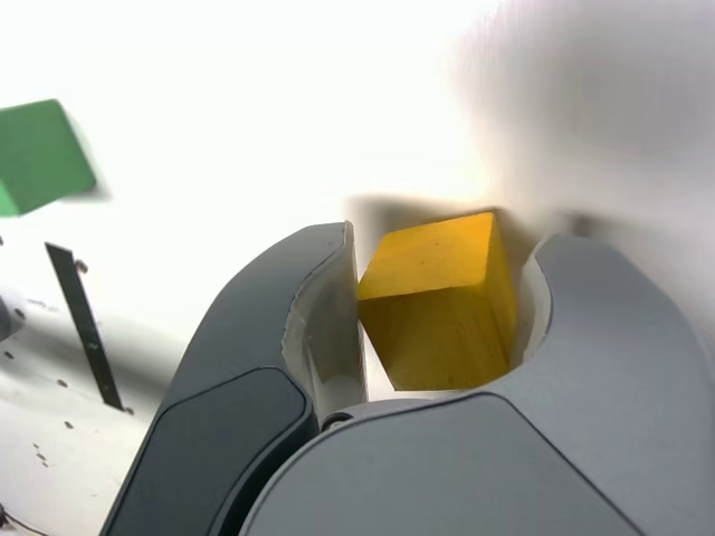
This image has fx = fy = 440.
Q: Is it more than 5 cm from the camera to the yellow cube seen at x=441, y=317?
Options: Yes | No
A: Yes
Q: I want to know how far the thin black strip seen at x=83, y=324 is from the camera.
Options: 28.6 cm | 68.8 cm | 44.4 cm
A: 28.6 cm
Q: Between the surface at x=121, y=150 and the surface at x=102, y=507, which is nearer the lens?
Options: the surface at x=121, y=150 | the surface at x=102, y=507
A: the surface at x=121, y=150
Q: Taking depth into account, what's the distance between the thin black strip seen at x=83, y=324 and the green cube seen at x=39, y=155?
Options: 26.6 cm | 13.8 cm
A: 13.8 cm
